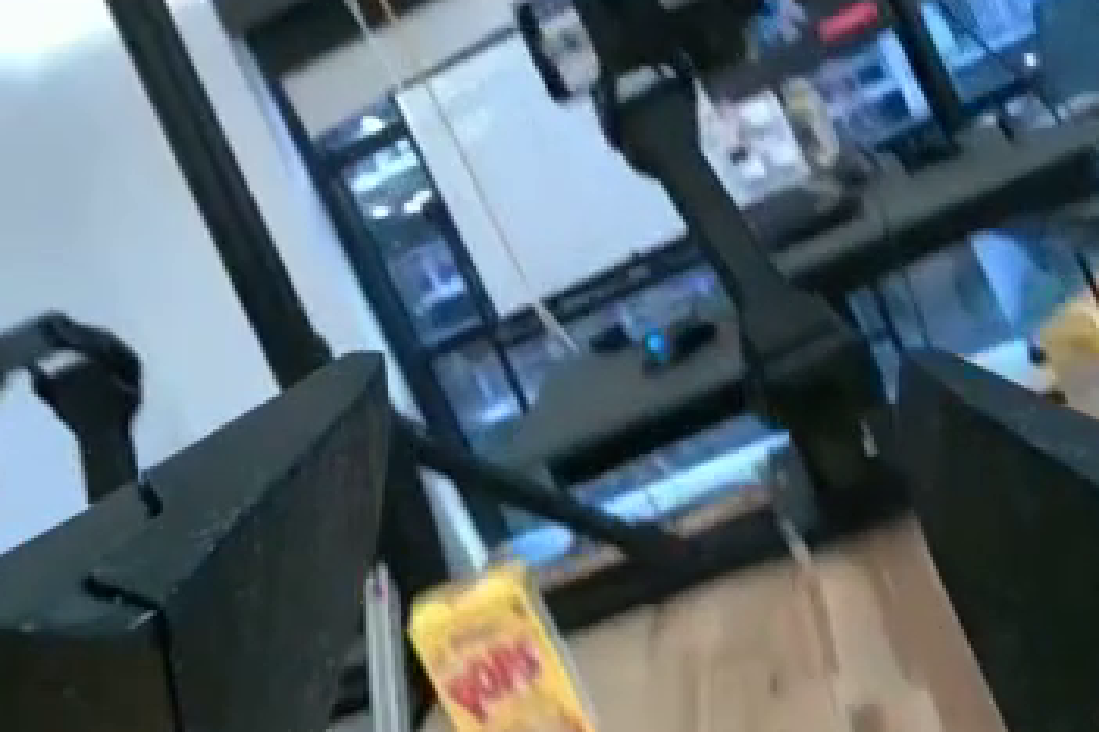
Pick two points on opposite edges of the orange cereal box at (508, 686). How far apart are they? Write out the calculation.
Real span ≈ 7.6 cm
Opposite edges: (449, 714), (565, 661)
Span in the image = √((565 − 449)² + (714 − 661)²) = 128 px
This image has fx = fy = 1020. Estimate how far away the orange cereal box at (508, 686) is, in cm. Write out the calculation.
Distance = focal length × real span / span in the image = 1020 × 7.6 / 128 = 60.6 cm
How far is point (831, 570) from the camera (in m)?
0.707
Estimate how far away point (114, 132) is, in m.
3.564
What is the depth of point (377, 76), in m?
3.787
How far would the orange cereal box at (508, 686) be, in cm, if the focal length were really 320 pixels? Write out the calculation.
Distance = focal length × real span / span in the image = 320 × 7.6 / 128 = 19.0 cm
